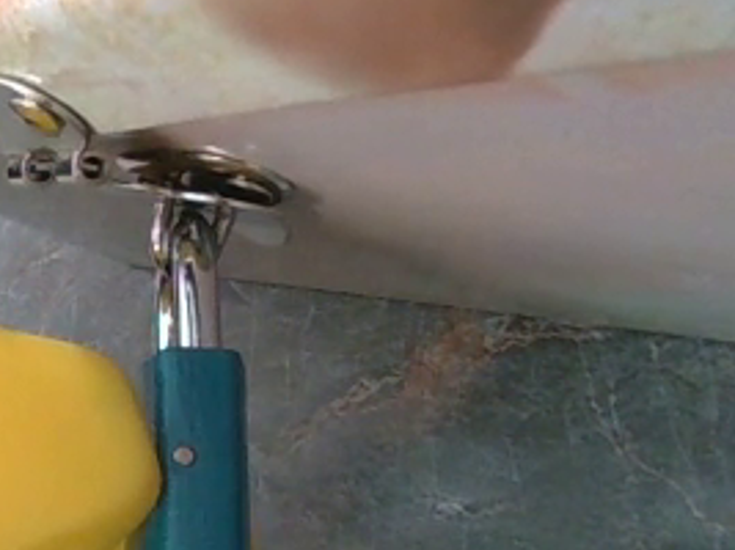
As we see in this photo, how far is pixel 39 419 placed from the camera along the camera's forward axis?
0.083 m

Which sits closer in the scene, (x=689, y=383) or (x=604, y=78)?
(x=604, y=78)

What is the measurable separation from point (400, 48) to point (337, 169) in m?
0.031

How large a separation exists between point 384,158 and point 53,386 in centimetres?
3.3

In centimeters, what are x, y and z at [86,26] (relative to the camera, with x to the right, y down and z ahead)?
(-2.0, -1.8, 7.6)

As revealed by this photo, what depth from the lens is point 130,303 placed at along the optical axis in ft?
0.708

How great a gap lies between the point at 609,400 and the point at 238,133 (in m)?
0.061

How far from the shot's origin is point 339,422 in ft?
0.531

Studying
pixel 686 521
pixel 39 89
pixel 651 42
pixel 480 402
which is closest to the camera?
pixel 651 42

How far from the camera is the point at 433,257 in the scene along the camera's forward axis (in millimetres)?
121

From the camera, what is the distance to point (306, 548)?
158 millimetres

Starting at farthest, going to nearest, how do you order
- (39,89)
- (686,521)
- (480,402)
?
(480,402), (686,521), (39,89)

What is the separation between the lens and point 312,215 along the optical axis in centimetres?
11.5

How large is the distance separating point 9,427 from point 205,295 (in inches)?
0.99

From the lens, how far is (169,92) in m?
0.082

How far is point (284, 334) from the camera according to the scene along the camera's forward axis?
178mm

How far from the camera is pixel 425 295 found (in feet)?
0.489

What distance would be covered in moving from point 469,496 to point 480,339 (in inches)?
0.84

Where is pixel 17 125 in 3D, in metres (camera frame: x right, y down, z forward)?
(-0.033, -0.014, 0.098)

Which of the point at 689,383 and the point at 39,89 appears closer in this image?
the point at 39,89

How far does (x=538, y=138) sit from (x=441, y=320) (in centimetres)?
8.0

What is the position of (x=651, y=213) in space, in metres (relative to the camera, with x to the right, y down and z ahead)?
(0.021, -0.004, 0.085)

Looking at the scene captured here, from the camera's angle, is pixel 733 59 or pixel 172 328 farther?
pixel 172 328
